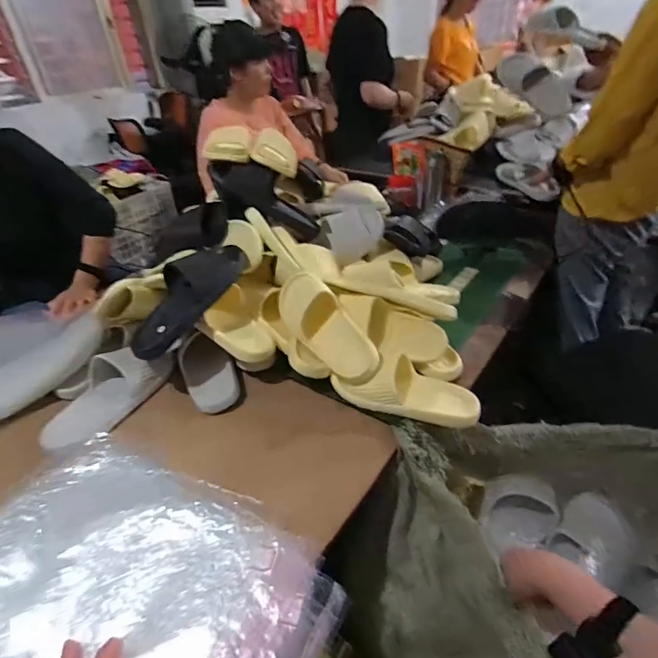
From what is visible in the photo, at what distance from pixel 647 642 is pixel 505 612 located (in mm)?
212

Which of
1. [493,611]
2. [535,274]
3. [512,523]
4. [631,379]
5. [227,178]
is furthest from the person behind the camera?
[631,379]

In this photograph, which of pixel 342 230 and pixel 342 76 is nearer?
pixel 342 230

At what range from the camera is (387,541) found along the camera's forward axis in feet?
2.104

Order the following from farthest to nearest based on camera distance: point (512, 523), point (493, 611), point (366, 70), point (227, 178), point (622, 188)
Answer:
point (366, 70), point (622, 188), point (227, 178), point (512, 523), point (493, 611)

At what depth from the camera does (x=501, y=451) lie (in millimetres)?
721

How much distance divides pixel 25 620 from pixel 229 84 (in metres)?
1.685

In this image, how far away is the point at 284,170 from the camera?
94.9 cm

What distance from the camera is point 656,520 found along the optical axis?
718mm

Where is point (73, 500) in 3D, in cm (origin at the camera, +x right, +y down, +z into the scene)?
(-35.5, 23.8, 56.8)

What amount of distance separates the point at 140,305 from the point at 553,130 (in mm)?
1846

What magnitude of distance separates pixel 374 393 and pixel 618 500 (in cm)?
50.7

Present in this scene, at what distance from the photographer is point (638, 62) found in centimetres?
90.5

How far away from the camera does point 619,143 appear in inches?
40.24

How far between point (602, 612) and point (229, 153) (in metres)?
1.064

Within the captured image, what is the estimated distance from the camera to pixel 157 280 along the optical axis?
2.828 feet

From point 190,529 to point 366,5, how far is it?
2441 mm

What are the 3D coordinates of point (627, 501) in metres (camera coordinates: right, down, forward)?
(0.546, 0.315, 0.747)

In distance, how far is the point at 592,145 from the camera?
107.5 centimetres

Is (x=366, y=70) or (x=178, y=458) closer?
(x=178, y=458)

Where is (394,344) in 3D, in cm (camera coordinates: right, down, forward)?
(12.6, 3.0, 79.1)

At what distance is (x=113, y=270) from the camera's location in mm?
1244

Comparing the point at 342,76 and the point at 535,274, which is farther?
the point at 342,76
